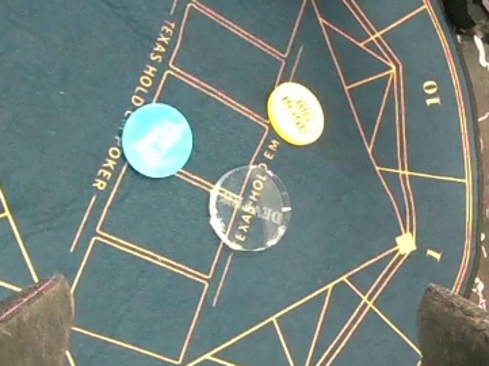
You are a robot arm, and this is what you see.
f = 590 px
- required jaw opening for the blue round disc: 1.9 inches
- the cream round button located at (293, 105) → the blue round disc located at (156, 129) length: 4.6 inches
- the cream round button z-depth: 18.0 inches
